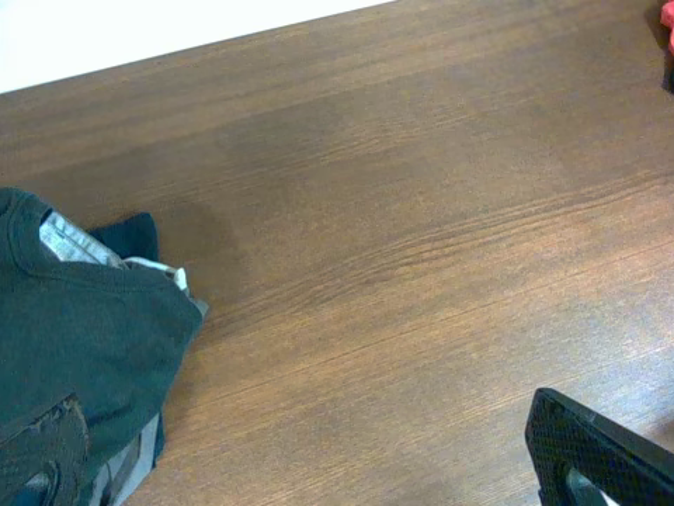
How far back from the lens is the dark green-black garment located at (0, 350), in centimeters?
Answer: 33.5 cm
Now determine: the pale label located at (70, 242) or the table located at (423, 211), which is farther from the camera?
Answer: The table
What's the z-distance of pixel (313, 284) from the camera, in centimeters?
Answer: 52.0 cm
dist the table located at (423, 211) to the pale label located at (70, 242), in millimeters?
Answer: 396 mm
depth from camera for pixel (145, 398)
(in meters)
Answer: 0.351 m
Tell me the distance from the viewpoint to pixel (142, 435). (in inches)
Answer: 14.7 in
